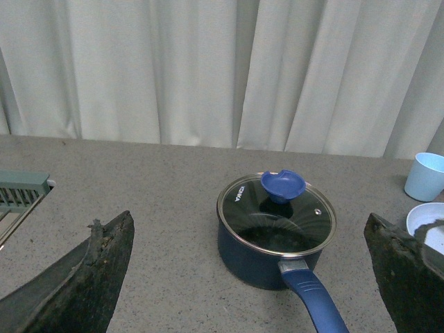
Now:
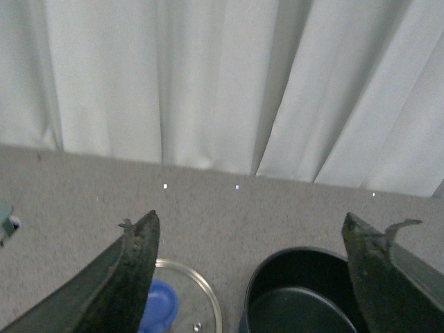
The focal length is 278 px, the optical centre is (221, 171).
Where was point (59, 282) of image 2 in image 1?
[88, 216]
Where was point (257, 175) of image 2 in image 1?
[237, 147]
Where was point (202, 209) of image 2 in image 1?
[193, 170]
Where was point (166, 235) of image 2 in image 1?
[165, 187]
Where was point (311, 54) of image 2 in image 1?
[263, 45]
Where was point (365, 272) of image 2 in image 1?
on the gripper
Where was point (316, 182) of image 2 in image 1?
[286, 149]
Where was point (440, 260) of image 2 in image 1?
[380, 196]
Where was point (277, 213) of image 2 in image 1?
[252, 171]
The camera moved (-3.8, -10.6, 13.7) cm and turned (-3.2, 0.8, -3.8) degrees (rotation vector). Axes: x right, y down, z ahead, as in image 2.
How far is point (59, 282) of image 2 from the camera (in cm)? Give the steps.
In image 1: (88, 216)
Lens distortion: small
Without the rotation = (88, 216) rotated by (3.2, -0.8, 3.8) degrees = (82, 191)
Shift in y = 191 - 282 = -91 px
Pixels from centre = 191 - 171 = 20 px
Depth = (focal length · move down - pixels from centre · move ahead) / shift = (278 · (-10.6) - 20 · 13.7) / (-91) = (-2946.8 - 274) / (-91) = -3220.8 / (-91) = 35.4 cm
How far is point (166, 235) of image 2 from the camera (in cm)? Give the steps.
In image 1: (165, 187)
Lens distortion: small
Without the rotation = (165, 187) rotated by (3.2, -0.8, 3.8) degrees = (161, 168)
Shift in y = 168 - 235 = -67 px
Pixels from centre = 168 - 171 = -3 px
Depth = (focal length · move down - pixels from centre · move ahead) / shift = (278 · (-10.6) - (-3) · 13.7) / (-67) = (-2946.8 - (-41.1)) / (-67) = -2905.7 / (-67) = 43.4 cm
